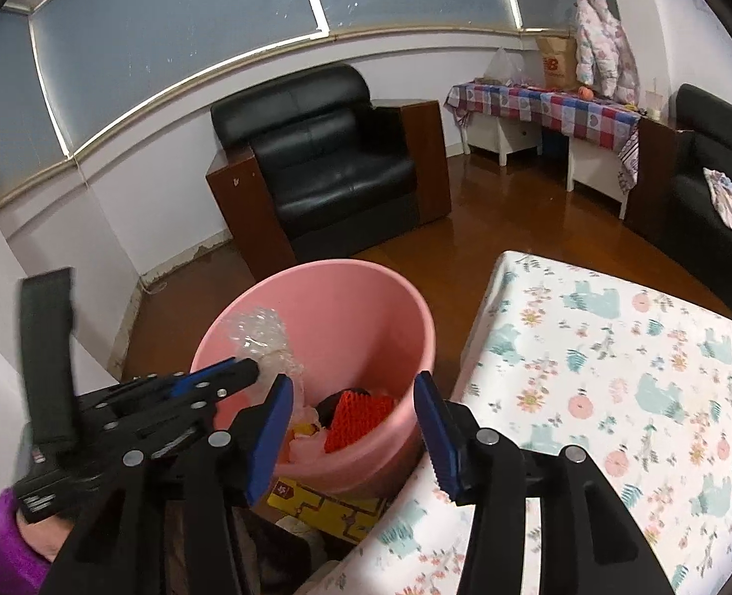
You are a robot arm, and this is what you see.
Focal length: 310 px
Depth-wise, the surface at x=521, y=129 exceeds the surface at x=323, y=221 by five hundred twenty-three millimetres.
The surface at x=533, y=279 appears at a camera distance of two hundred eighty-five millimetres.
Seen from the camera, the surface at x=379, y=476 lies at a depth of two hundred fifty-two millimetres.
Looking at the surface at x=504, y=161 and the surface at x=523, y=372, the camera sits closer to the surface at x=523, y=372.
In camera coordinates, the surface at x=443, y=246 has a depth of one thousand one hundred ninety-five millimetres.
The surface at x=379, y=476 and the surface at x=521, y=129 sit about two thousand one hundred three millimetres from each other.
